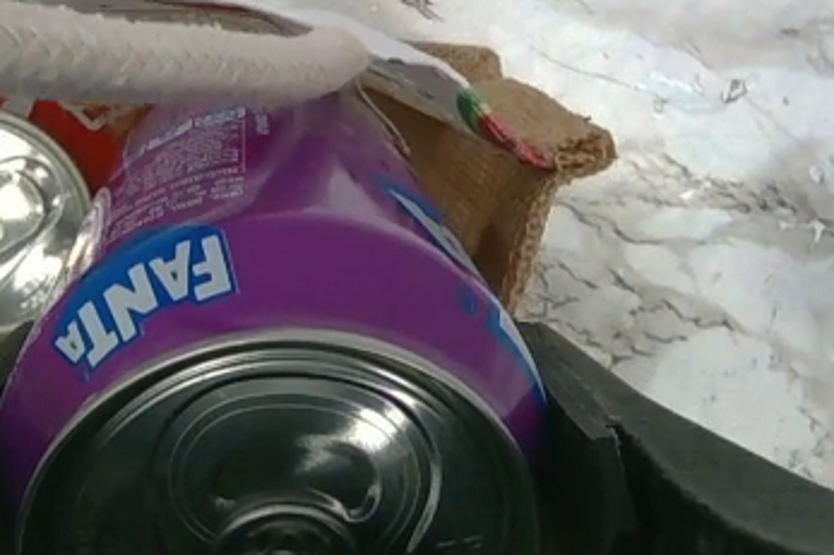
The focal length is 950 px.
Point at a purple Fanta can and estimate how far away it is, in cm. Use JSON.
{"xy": [275, 402], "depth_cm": 9.4}
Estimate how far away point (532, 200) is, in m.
0.180
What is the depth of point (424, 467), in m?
0.099
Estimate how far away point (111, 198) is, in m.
0.134
